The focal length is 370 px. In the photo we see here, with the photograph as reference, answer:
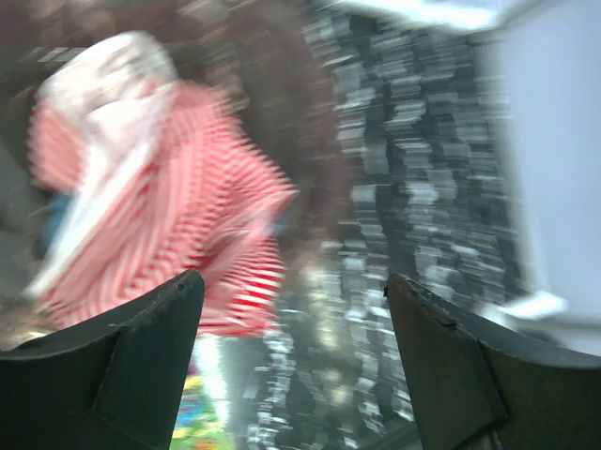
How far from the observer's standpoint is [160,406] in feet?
0.342

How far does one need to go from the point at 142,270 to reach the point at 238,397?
0.207 m

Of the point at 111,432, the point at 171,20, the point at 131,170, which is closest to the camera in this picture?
the point at 111,432

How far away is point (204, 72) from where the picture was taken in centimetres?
46.6

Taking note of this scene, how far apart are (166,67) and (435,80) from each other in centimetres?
47.8

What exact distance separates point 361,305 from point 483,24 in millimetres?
613

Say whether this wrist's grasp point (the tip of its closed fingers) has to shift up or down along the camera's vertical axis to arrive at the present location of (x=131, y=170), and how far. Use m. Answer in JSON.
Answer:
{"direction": "up", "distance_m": 0.074}

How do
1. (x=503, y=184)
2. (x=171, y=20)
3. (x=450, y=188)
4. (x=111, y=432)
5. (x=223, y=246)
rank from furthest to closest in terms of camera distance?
(x=503, y=184) → (x=450, y=188) → (x=171, y=20) → (x=223, y=246) → (x=111, y=432)

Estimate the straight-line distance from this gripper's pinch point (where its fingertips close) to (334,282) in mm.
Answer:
383

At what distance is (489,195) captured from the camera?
694mm

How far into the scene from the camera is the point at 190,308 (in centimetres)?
13.1

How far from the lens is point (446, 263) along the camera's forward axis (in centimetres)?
62.7

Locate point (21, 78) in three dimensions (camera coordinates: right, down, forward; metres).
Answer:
(-0.293, -0.157, 0.378)

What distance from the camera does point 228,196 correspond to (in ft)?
1.297

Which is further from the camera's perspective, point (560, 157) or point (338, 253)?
point (560, 157)

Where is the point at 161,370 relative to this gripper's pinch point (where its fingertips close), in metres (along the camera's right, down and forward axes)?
(-0.039, 0.022, -0.044)

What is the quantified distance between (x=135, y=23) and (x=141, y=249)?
0.280m

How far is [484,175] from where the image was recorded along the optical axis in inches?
27.26

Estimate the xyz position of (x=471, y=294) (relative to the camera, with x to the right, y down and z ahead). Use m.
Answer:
(0.303, 0.118, 0.648)

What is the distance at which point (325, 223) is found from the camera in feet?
1.726

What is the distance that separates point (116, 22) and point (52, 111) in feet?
0.485

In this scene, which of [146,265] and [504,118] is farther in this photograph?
[504,118]

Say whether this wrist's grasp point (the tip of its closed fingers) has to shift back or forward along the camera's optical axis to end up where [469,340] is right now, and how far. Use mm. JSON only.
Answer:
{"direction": "back", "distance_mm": 71}

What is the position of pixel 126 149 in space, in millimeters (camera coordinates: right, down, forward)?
(-169, -76, 350)

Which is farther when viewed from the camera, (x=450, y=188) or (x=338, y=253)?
(x=450, y=188)

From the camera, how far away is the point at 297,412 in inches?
18.92

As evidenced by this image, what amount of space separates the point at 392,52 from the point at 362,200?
270 mm
